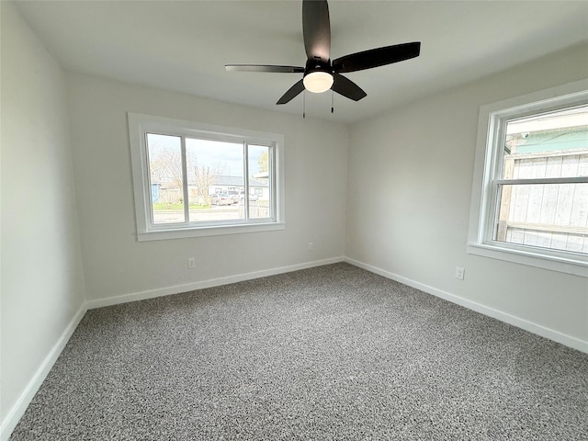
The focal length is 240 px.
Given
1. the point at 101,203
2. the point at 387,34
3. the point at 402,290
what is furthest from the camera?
the point at 402,290

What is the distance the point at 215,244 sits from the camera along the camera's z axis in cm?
318

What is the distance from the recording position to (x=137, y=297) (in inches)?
109

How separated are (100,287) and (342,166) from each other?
361 centimetres

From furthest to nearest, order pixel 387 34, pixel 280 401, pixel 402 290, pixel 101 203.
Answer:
1. pixel 402 290
2. pixel 101 203
3. pixel 387 34
4. pixel 280 401

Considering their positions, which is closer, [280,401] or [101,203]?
[280,401]

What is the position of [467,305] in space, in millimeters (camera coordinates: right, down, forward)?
(1878, 921, 2641)

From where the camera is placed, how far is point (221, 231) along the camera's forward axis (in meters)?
3.20

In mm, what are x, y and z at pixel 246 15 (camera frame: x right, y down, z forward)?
(-305, -1322, 1568)

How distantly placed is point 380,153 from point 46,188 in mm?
3636

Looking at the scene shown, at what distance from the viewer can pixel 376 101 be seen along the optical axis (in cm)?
300

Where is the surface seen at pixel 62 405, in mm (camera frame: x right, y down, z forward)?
(-1351, 1078, 1418)

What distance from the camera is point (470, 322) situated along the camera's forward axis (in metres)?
2.34

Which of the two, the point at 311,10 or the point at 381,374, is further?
the point at 381,374

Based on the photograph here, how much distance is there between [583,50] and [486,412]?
105 inches

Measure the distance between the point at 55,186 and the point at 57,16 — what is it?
121 centimetres

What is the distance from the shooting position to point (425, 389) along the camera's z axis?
156 centimetres

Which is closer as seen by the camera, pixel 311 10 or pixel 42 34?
pixel 311 10

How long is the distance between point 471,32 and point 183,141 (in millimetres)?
2871

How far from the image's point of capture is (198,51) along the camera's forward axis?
1.97 m

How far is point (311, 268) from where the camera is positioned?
3.94m

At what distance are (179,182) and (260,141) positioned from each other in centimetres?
121

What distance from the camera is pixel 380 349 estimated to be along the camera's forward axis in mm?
1947
